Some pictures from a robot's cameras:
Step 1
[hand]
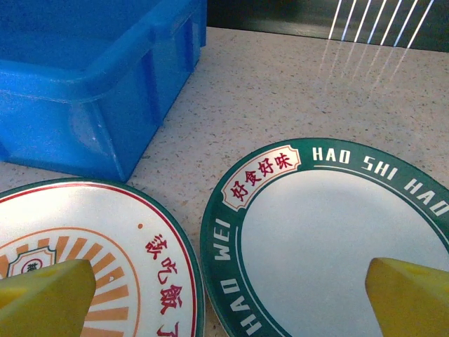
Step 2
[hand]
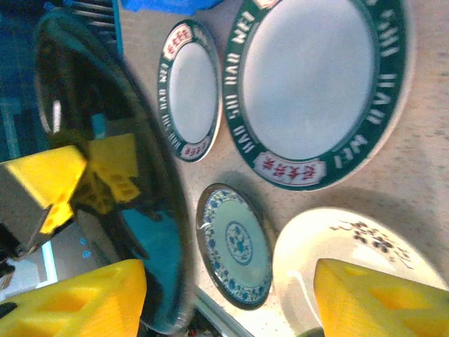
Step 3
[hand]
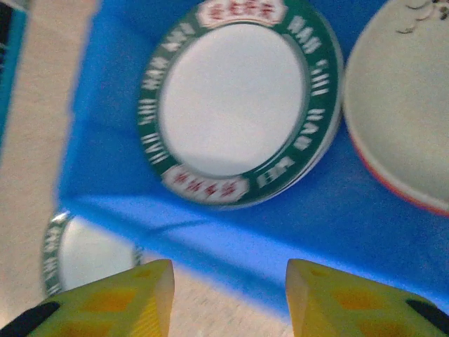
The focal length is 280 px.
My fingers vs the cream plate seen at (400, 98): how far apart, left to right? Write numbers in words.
one hundred fourteen millimetres to the right
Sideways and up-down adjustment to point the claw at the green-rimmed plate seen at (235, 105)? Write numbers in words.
six millimetres to the right; eighteen millimetres up
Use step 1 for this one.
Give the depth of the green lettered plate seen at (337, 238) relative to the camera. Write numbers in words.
one hundred eighty-seven millimetres
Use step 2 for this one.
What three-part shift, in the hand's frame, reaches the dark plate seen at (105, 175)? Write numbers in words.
seventy millimetres to the left; one millimetre up; seventy-one millimetres forward
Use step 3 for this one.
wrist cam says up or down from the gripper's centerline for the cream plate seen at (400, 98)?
up
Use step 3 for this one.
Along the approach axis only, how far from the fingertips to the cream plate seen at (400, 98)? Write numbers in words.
one hundred sixteen millimetres
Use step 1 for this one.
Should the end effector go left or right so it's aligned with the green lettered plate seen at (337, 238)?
right
